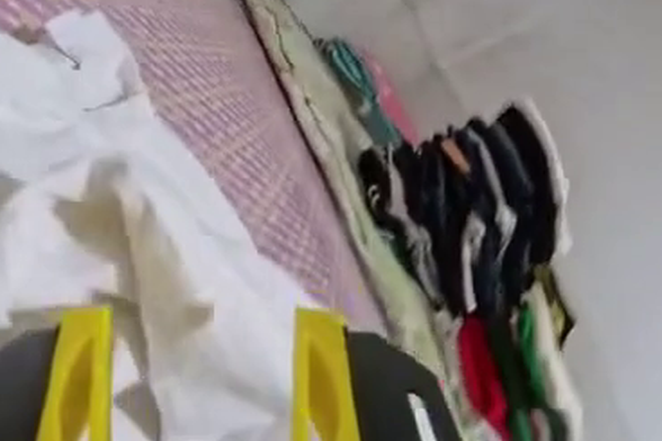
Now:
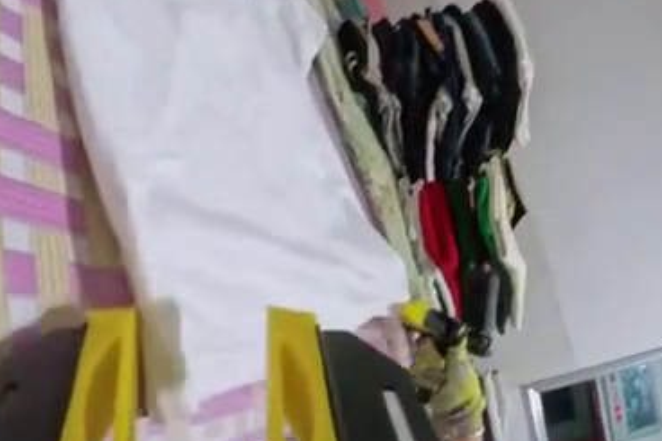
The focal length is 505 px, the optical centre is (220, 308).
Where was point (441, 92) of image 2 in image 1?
[472, 217]
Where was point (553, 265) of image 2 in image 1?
[610, 369]
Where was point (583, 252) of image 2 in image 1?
[641, 347]
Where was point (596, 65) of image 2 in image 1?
[630, 146]
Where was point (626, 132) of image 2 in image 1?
out of view
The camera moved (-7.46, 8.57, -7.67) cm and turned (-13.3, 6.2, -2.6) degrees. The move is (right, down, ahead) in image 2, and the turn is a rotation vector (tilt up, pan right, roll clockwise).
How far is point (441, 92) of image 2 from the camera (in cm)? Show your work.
Same point in image 1: (472, 217)
Lens distortion: too large to triangulate
Depth by eye ≈ 122.8 cm
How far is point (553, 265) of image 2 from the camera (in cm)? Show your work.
Same point in image 1: (610, 369)
Lens distortion: too large to triangulate
Depth by eye ≈ 225.2 cm
